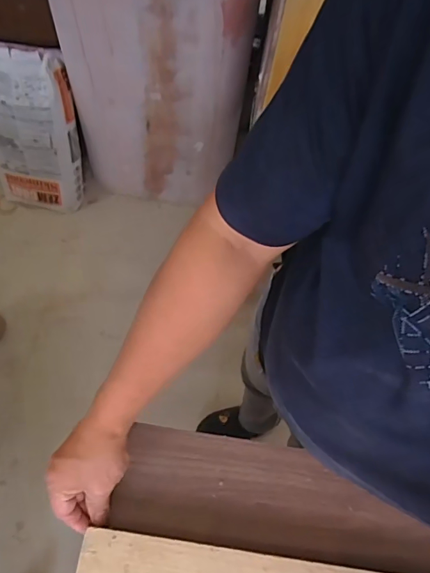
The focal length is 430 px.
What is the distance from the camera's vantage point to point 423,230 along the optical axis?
0.749ft

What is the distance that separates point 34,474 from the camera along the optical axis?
116.0 cm

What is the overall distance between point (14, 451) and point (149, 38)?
1158 millimetres

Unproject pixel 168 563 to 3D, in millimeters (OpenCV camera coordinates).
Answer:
(-47, 281, 404)

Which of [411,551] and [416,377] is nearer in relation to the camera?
[416,377]

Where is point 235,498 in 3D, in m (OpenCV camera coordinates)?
(0.022, 0.237, 0.452)

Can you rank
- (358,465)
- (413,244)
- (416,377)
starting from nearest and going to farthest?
(413,244), (416,377), (358,465)

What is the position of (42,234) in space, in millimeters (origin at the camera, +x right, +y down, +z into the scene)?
(-596, -164, 1469)

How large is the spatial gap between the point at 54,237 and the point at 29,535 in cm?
92.0

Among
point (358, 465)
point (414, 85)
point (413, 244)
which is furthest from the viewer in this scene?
point (358, 465)

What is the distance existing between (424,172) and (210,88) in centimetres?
107.3

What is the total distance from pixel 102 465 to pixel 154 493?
0.276ft

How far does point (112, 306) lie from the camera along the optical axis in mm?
1295

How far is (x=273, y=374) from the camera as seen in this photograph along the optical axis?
41.4cm

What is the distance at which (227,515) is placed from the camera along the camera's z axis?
44.5 centimetres

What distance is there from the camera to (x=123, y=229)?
4.919ft

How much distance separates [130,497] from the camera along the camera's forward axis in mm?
439

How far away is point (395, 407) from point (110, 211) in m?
1.347

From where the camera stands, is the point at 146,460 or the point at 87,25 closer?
the point at 146,460

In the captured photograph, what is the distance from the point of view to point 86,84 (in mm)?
1291

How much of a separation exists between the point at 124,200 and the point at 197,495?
4.097ft

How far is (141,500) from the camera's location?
44.0cm
